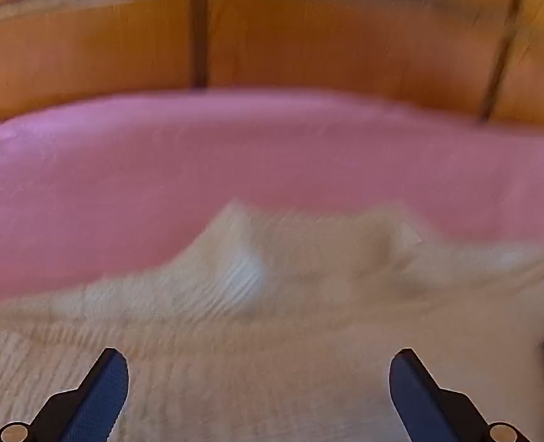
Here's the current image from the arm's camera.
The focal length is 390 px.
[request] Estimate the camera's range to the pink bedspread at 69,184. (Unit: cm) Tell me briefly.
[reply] The pink bedspread at 69,184 sits about 26.3 cm away.
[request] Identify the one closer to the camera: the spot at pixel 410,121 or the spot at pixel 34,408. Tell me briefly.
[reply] Pretty sure it's the spot at pixel 34,408.
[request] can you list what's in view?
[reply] there's a cream piece of fabric, a pink surface, some brown wood-like panels behind it, and two dark gripper tips at the bottom.
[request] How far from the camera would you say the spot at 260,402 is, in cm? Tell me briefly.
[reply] Somewhere near 14.4 cm.
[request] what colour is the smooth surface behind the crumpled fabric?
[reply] it's pink.
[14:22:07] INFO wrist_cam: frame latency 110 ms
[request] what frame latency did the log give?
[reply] the log gave a frame latency of 110 ms.
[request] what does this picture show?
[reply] it's a blurry close-up of a cream cloth item lying on a pink surface, with brown panels at the back and two dark gripper tips at the bottom edge.
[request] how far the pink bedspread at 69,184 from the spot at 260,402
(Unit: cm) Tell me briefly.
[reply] They're about 21.3 cm apart.
